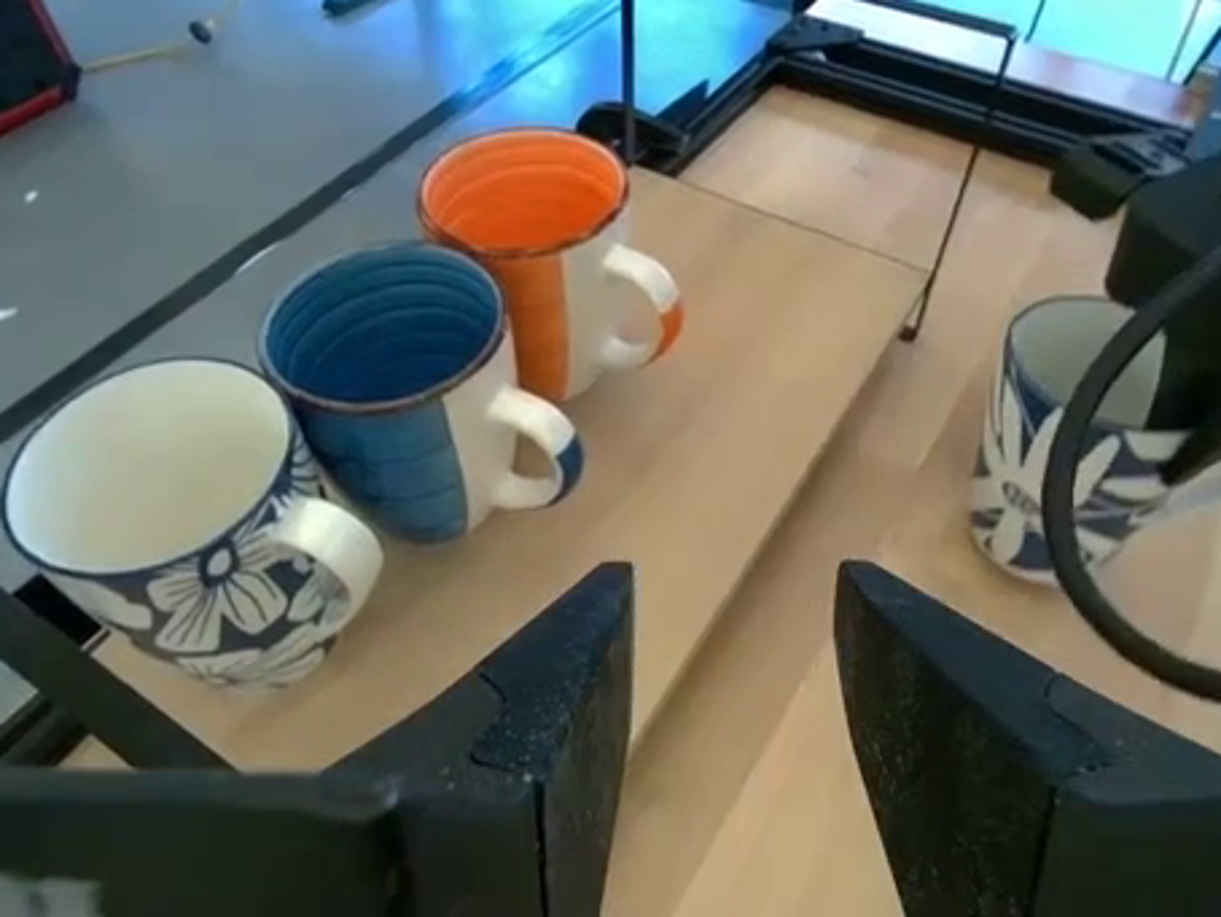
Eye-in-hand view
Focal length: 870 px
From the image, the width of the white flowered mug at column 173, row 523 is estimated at 7.7 centimetres.
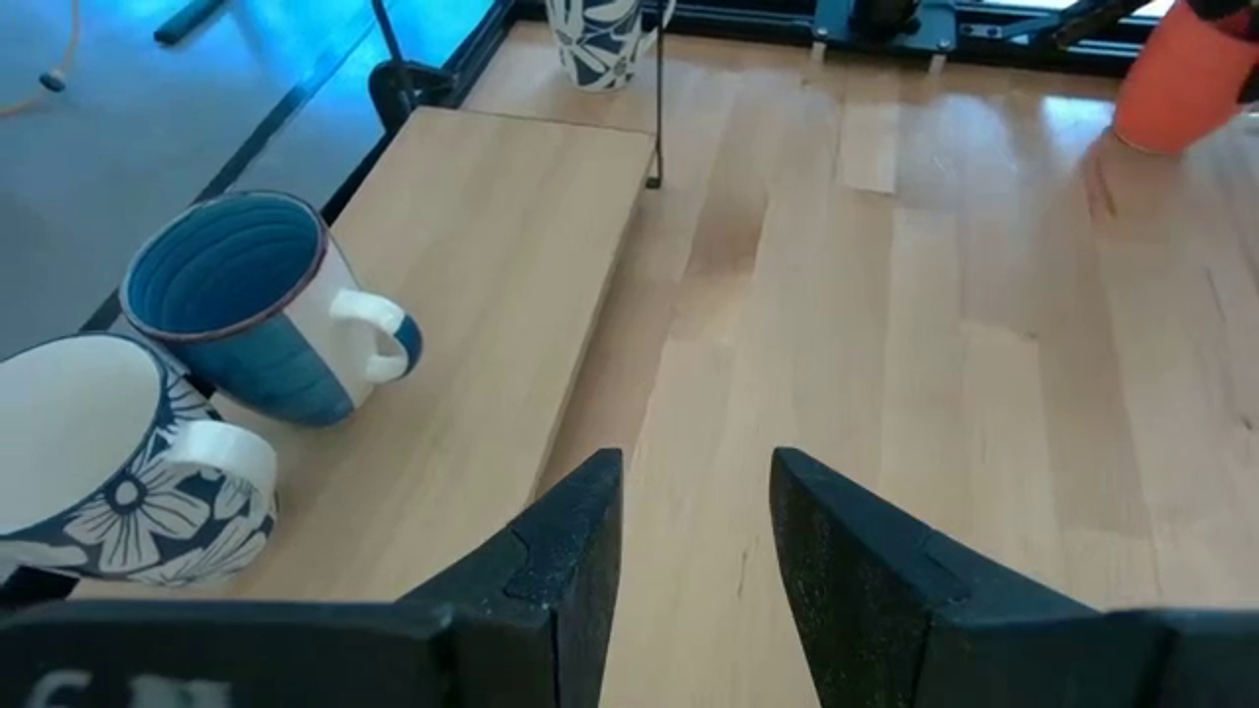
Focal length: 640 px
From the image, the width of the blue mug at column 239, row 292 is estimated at 7.9 centimetres.
